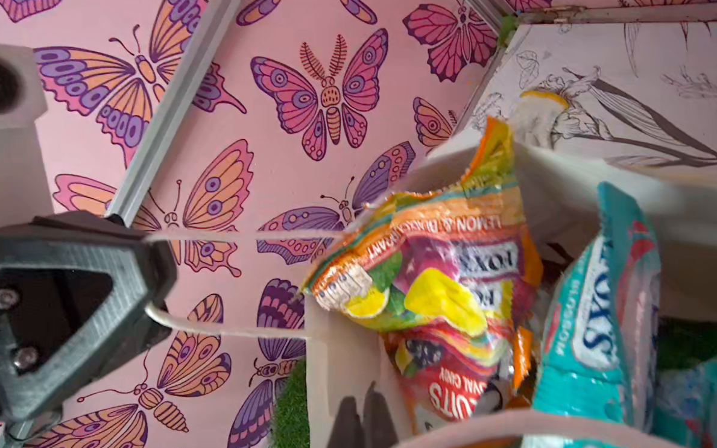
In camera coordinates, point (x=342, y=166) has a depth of 0.652m.
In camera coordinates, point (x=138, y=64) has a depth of 0.487m.
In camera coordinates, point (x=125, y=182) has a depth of 0.505m.
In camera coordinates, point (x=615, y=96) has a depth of 0.464m.
